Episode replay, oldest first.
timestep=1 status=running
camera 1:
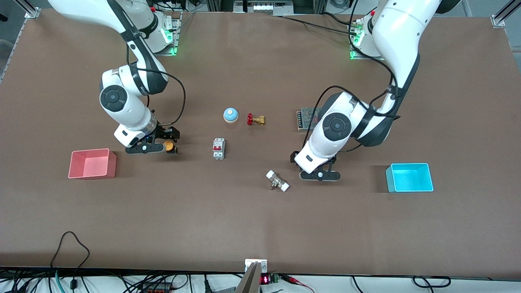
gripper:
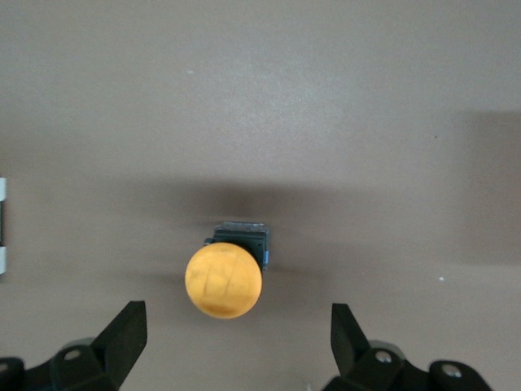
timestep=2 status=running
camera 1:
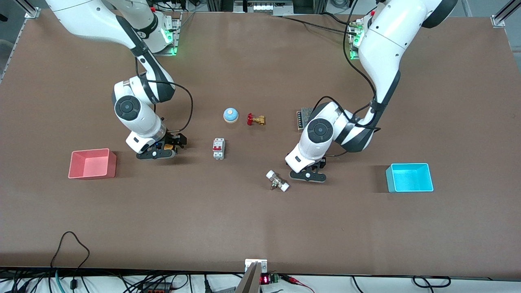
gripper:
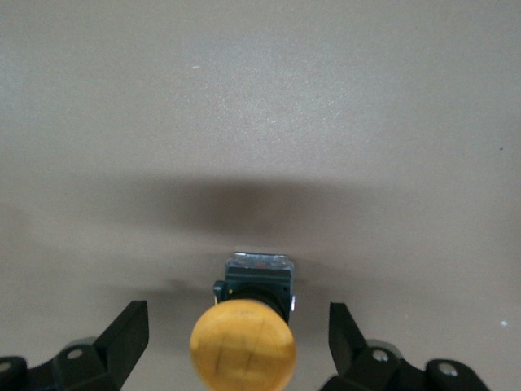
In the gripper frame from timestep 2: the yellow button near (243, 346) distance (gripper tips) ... 6 cm.
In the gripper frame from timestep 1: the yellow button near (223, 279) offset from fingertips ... Left 1 cm, up 2 cm and back 1 cm.
